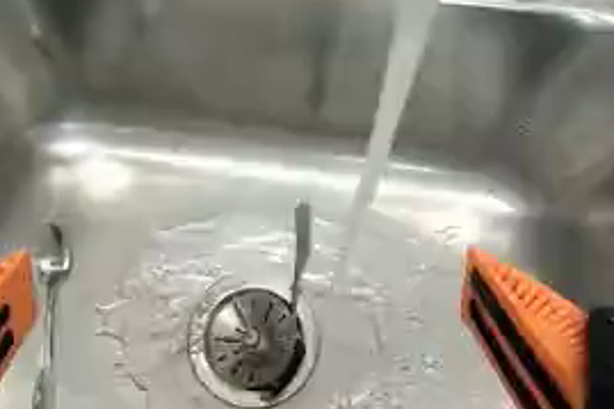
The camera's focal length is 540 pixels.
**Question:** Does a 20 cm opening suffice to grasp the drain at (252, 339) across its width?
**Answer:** yes

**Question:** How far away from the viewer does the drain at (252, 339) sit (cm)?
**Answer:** ~47.9 cm

